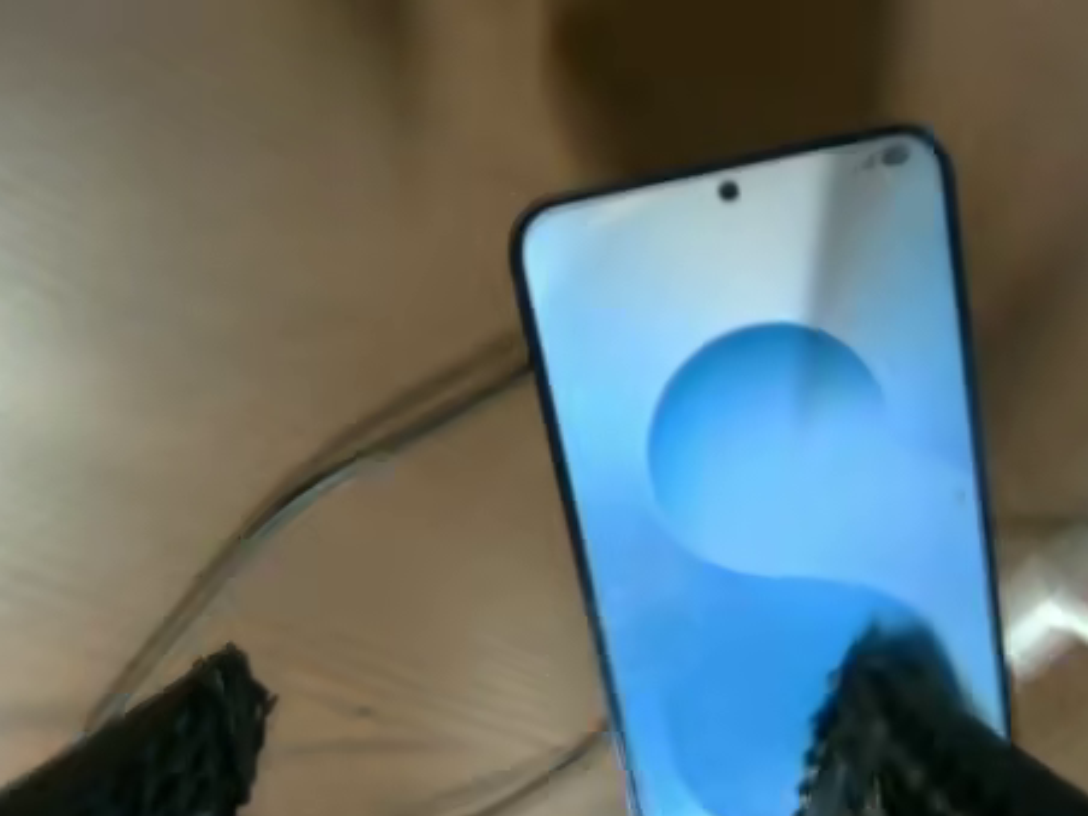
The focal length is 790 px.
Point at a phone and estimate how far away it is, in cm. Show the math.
Pixel: (744, 297)
Edges: (575, 551), (980, 464)
Span in pixels = sqrt((980 - 575)^2 + (551 - 464)^2) = 414 px
Actual span: about 5.0 cm
Depth = focal length * actual span / span in pixels = 790 * 5.0 / 414 = 9.5 cm
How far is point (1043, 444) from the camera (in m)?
0.368
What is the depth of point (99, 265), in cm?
15.4
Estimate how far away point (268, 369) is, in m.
0.183
